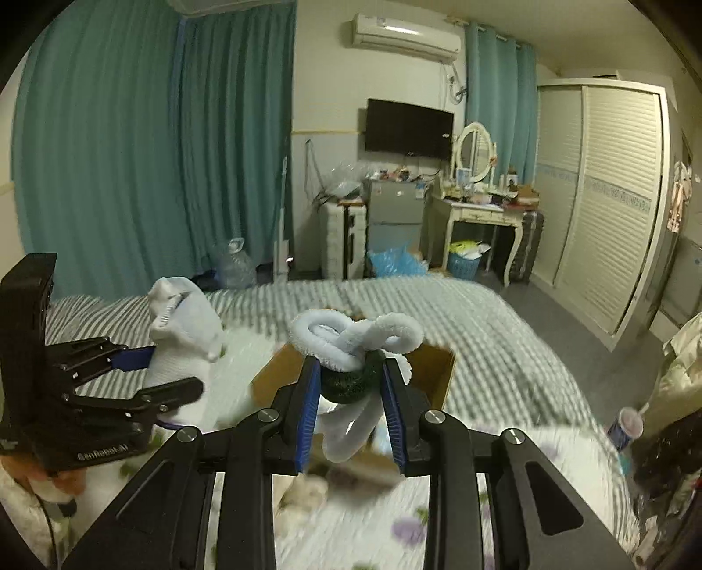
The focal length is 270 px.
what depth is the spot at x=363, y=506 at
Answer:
10.3 in.
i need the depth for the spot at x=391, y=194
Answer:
67.3 in.
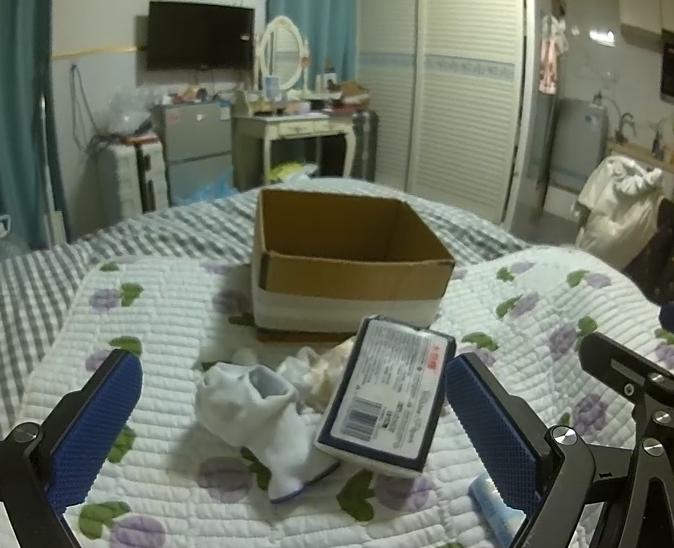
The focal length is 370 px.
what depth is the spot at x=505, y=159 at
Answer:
85.1 in.
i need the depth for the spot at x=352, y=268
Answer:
14.4 in.
